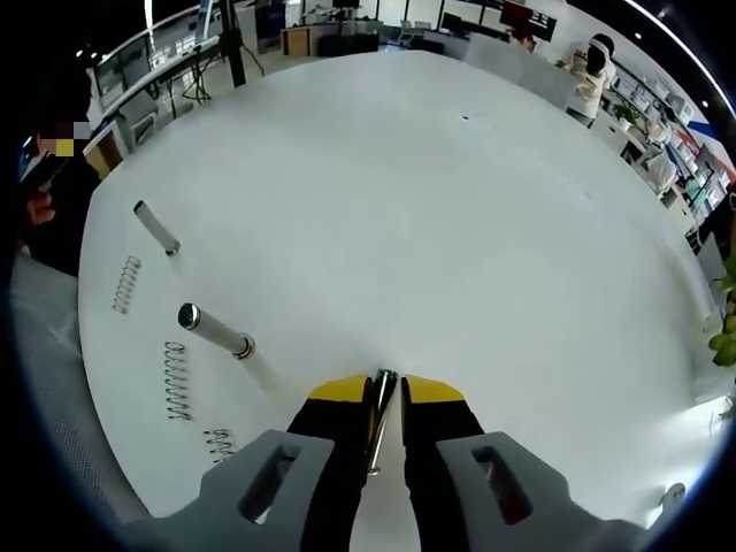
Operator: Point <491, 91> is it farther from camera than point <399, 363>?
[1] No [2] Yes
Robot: 2
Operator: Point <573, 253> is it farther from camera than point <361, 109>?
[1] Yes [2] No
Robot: 2
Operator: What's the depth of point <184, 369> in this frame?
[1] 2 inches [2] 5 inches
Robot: 2
